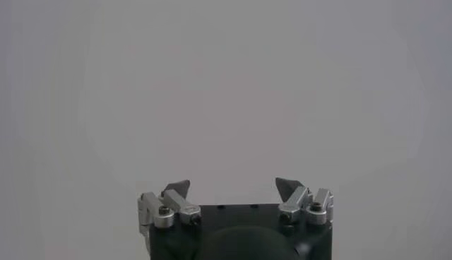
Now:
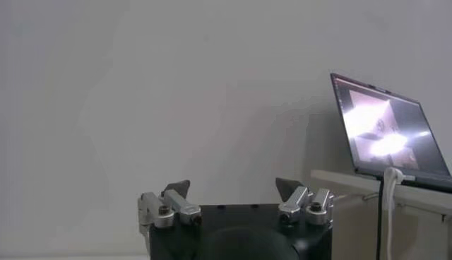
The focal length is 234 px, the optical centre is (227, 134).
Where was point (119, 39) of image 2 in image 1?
[198, 171]
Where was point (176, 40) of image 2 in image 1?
[262, 170]
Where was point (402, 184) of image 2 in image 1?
out of view
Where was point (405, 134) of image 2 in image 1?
out of view
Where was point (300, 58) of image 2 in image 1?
[426, 183]
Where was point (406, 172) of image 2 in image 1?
out of view
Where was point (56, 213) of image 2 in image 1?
out of view
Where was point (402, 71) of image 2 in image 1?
out of view
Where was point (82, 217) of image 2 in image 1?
out of view
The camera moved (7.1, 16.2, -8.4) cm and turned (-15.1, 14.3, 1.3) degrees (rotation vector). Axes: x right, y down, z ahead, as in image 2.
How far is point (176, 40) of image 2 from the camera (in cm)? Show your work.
Match in image 1: (262, 170)
Lens distortion: small
With the camera's turn undone = (262, 170) rotated by (15.1, -14.3, -1.3) degrees = (203, 107)
Shift in y = 107 − 40 = 67 px
Pixels from centre = 107 − 134 = -27 px
Depth = (focal length × move down − pixels from centre × move ahead) ÷ shift = (234 × 16.2 − (-27) × (-8.4)) ÷ 67 = (3790.8 − 226.8) ÷ 67 = 3564 ÷ 67 = 53.2 cm
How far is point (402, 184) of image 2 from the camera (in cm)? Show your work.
Match in image 1: out of view, so can't triangulate
Depth ≈ 36.2 cm
